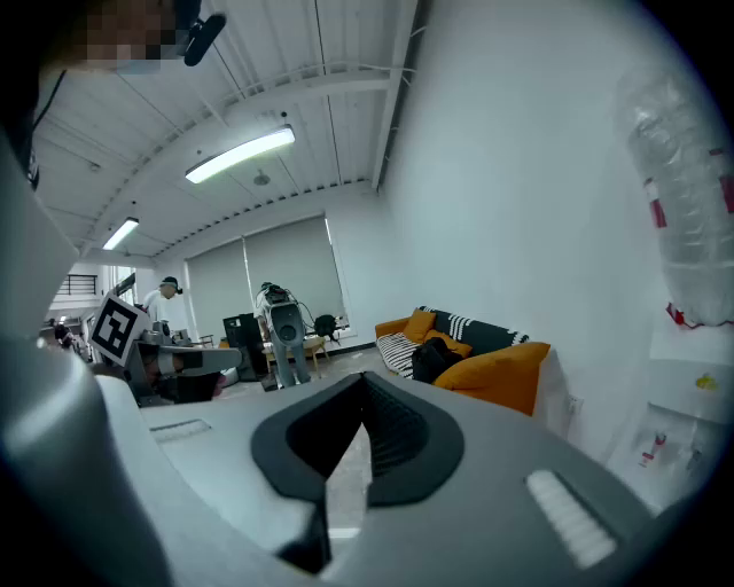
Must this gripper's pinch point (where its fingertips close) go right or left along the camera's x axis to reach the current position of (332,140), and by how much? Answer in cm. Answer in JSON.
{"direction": "left", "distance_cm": 36.8}

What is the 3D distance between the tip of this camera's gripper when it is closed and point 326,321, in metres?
2.918

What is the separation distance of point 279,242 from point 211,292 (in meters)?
1.854

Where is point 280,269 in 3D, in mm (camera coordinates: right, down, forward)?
(-1503, -373, 2960)

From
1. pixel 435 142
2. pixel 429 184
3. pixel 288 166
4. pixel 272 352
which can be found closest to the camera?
pixel 435 142

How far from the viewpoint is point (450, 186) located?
109.3 centimetres

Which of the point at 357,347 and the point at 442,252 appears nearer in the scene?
the point at 442,252

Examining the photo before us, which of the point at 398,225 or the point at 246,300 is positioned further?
the point at 246,300

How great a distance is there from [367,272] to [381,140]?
1.868m

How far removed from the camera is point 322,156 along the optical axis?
1927mm

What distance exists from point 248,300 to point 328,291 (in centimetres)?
159.4

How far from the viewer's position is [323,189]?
274.7cm

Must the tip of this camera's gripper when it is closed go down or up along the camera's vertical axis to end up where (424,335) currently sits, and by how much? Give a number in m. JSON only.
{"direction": "down", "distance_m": 0.398}

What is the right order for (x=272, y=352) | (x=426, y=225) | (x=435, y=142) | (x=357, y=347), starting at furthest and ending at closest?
1. (x=357, y=347)
2. (x=272, y=352)
3. (x=426, y=225)
4. (x=435, y=142)

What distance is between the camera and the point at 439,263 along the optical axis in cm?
153.3

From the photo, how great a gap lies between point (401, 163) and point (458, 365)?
2.108 m

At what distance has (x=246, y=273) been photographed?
294.7cm

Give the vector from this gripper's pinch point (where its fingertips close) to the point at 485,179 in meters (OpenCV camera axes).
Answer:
(0.694, -0.679, 0.654)

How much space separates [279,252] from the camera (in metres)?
2.953

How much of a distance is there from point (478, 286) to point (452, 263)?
34.1 centimetres

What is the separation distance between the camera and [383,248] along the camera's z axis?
9.235 feet

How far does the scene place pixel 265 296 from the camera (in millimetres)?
1799

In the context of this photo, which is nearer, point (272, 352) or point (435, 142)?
point (435, 142)

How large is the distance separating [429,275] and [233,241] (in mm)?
3572

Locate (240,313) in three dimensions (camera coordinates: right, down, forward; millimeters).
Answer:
(-2394, 448, 2956)

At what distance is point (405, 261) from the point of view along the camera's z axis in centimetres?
249.7

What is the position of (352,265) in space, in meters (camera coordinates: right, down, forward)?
(-0.178, -0.413, 2.817)
